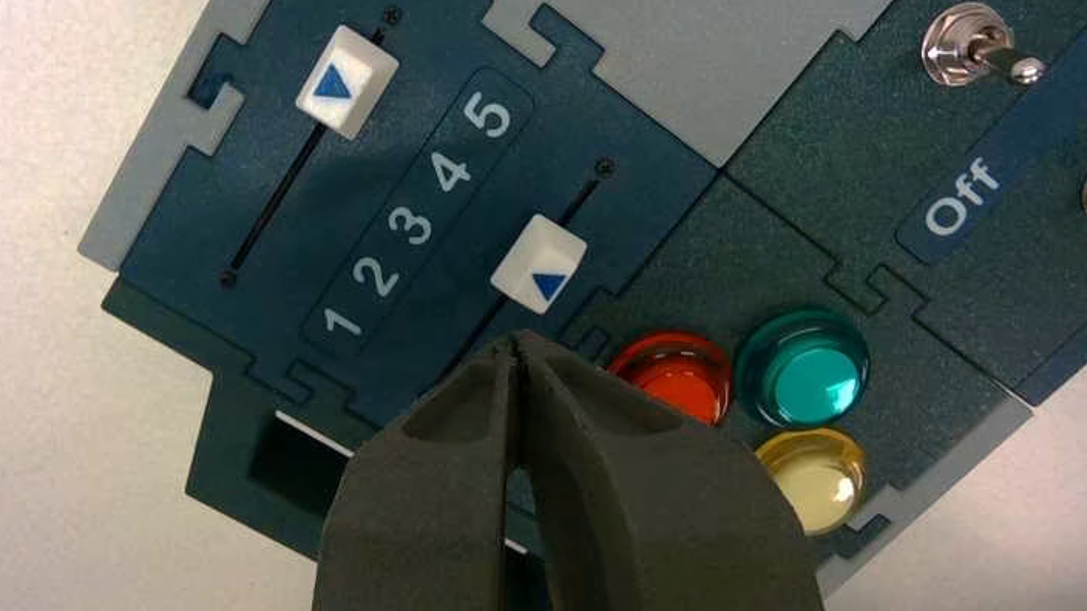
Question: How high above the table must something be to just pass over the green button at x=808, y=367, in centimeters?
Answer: 9.7 centimetres

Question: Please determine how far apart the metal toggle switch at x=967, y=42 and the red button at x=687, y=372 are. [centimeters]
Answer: 8.9 centimetres

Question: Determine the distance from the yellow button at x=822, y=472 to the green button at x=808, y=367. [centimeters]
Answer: 3.3 centimetres

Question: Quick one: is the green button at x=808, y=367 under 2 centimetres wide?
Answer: No

